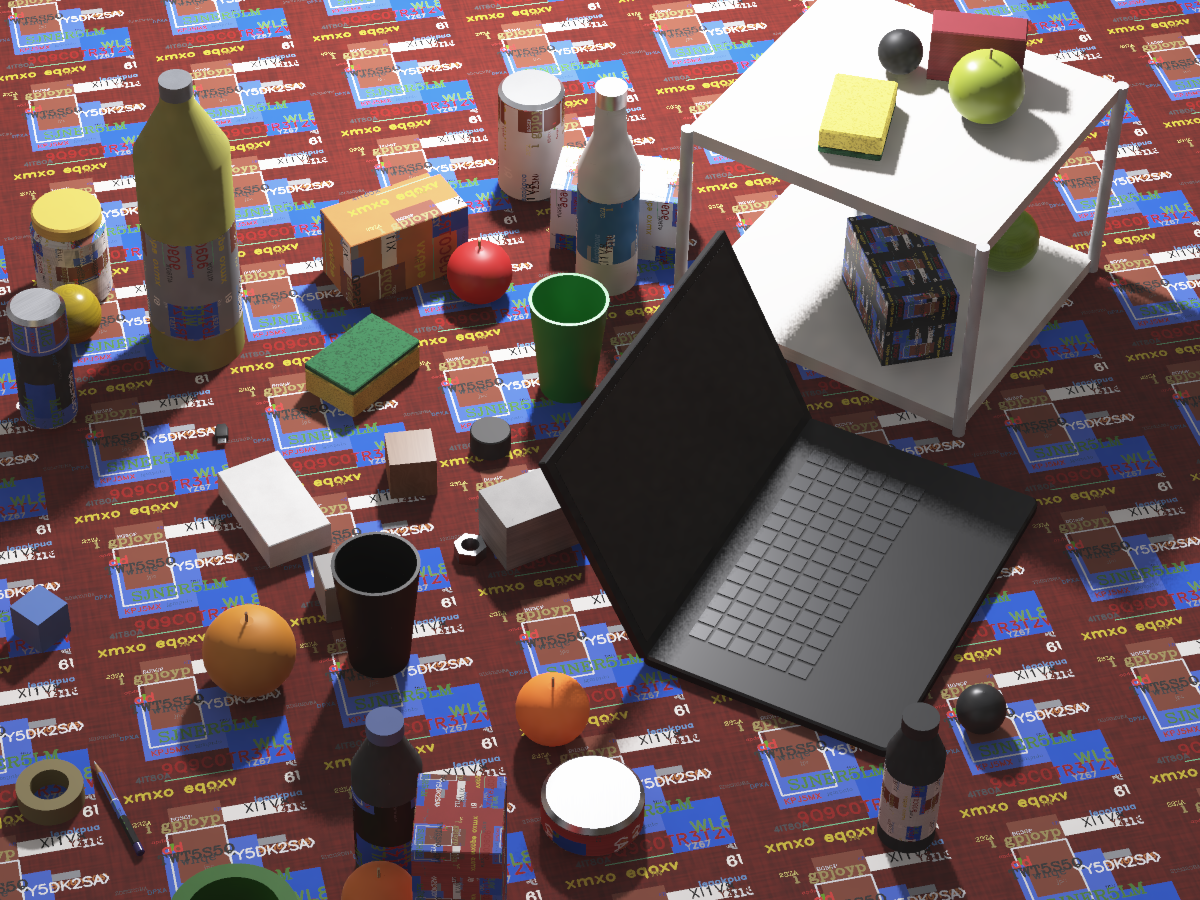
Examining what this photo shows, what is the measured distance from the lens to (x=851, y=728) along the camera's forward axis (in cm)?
267.1

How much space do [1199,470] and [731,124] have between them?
1.760 ft

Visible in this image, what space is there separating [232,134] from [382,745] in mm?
1003

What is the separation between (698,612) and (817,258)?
0.494m

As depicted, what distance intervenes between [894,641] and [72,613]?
715mm

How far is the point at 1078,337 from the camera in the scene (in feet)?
10.025

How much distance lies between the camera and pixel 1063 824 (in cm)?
261.5

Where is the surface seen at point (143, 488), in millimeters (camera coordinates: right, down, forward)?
(-414, 35, 2880)

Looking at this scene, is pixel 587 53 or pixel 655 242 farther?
pixel 587 53

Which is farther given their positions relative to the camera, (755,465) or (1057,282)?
(1057,282)

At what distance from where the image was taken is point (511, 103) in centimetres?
310.8

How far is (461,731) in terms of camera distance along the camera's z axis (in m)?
2.676

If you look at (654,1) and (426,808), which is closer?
(426,808)

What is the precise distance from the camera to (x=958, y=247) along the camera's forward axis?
2.816 metres

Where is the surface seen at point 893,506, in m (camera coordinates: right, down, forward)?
(0.265, 0.051, 2.865)

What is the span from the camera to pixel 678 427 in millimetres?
2780

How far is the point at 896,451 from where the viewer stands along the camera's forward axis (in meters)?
2.917
